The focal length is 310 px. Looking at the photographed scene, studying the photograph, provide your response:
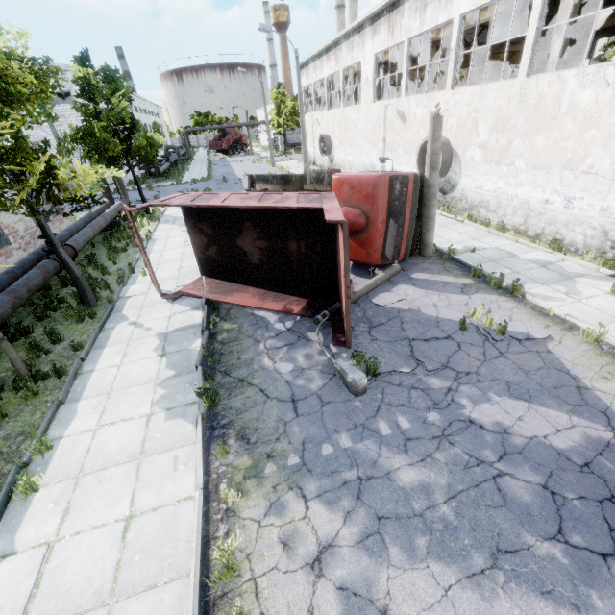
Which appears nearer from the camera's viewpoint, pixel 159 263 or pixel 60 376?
pixel 60 376

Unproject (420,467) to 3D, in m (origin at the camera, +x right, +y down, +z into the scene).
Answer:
(1.78, 2.53, 4.86)

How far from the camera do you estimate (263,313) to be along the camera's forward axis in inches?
363

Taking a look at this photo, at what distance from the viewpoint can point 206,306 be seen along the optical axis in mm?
9703

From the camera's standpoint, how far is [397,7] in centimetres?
1677

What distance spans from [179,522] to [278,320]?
525 centimetres

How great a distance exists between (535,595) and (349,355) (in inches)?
180

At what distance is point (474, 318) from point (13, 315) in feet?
48.2

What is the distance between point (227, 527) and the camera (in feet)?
14.4

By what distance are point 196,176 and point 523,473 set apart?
4259 cm

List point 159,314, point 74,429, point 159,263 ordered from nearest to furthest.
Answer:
point 74,429 < point 159,314 < point 159,263

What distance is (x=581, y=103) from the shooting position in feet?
31.4

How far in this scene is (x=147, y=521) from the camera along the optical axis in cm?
455

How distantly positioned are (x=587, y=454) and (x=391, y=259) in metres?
7.34

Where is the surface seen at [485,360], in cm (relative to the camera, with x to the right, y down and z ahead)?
(389, 117, 672)

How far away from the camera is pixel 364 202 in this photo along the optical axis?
958 centimetres

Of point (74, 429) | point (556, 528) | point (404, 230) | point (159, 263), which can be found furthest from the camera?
point (159, 263)

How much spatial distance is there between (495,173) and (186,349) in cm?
1401

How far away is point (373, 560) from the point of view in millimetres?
3906

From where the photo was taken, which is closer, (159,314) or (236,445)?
(236,445)

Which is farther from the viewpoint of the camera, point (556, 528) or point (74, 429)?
point (74, 429)

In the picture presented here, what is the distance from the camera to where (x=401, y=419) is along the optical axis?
222 inches

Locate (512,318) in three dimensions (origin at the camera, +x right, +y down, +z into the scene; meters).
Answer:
(5.28, 0.28, 7.92)
